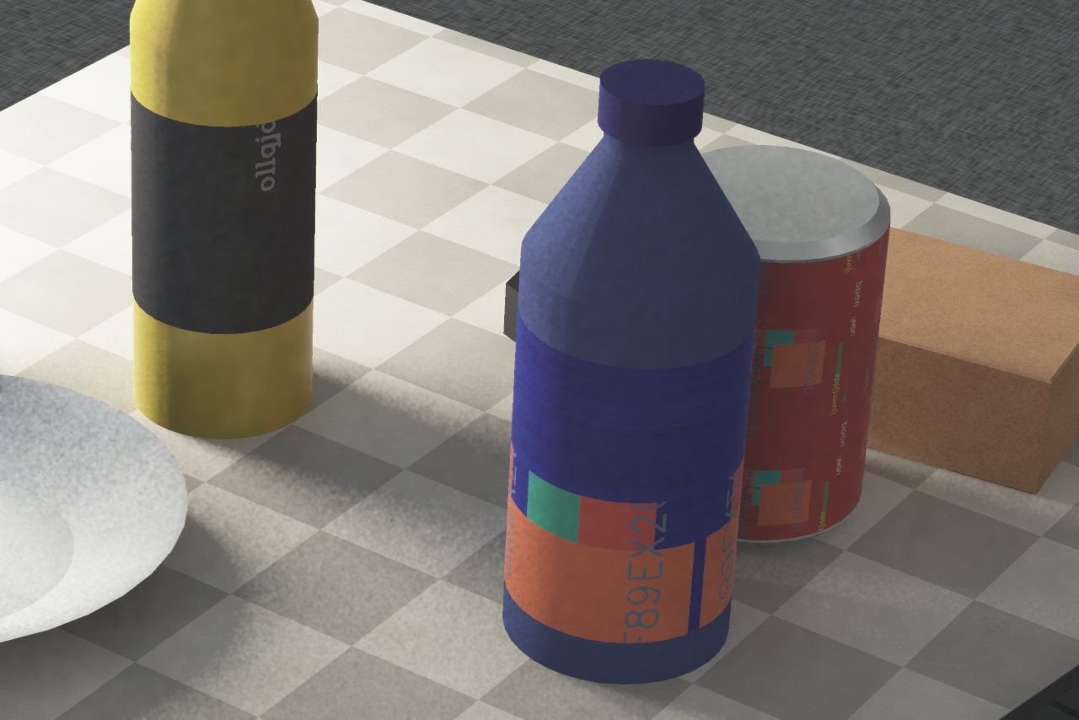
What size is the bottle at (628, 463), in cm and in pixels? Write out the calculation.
True size ≈ 19.0 cm
Opposite edges: (616, 684), (651, 59)
Size in pixels = sqrt((651 - 616)^2 + (684 - 59)^2) = 626 px
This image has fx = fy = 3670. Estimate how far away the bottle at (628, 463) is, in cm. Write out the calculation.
Distance = focal length * true size / size in pixels = 3670 * 19.0 / 626 = 111.4 cm
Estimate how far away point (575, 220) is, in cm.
104.7
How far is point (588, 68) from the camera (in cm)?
315.3
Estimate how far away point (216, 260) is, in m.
1.179
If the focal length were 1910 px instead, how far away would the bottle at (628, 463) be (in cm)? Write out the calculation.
Distance = focal length * true size / size in pixels = 1910 * 19.0 / 626 = 58.0 cm
